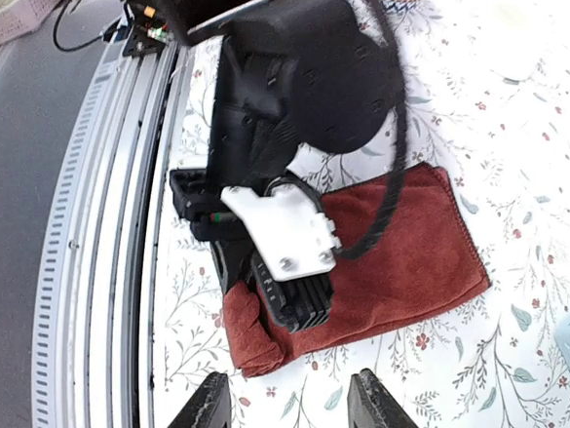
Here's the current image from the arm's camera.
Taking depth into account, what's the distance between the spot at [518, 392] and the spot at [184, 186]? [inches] 14.0 inches
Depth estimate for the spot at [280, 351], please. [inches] 9.6 inches
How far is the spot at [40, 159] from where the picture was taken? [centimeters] 38.0 centimeters
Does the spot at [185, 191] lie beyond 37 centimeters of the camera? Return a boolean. false
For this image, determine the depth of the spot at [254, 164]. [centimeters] 20.8 centimeters
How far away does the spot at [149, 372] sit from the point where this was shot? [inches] 11.5 inches
